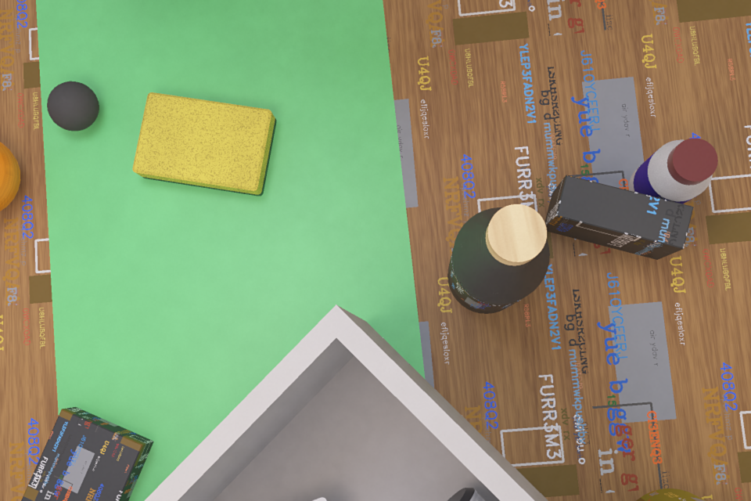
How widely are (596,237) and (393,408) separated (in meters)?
0.202

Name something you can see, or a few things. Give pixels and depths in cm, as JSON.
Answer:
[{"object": "box", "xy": [618, 218], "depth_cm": 58.5}]

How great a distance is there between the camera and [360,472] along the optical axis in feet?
2.092

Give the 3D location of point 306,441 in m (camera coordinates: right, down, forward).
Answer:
(-0.054, 0.148, 0.643)

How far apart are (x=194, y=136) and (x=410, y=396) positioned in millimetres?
324

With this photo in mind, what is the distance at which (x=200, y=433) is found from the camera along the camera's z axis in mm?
652

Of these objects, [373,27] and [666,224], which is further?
[373,27]

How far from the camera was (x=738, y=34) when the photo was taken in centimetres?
66.6

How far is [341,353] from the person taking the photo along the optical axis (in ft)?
1.761

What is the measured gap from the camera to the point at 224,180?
65.0 centimetres

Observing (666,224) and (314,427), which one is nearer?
(666,224)

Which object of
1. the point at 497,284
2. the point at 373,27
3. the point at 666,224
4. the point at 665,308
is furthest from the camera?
the point at 373,27

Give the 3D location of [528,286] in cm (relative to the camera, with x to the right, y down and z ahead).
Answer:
(9.3, 2.2, 50.3)

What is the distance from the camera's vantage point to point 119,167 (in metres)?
0.683

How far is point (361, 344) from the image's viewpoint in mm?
434

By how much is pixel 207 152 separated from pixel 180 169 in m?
0.025

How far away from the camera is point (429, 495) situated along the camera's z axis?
0.632 meters

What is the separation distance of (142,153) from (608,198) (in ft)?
1.174
